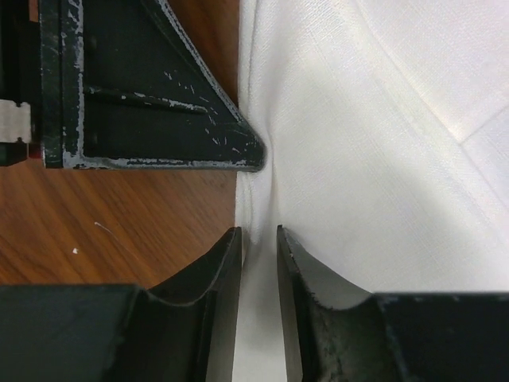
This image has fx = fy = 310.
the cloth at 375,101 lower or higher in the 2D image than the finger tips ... Higher
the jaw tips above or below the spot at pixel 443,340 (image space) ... Above
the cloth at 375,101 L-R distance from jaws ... Right by 5.3 cm
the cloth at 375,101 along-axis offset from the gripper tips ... 4.0 cm
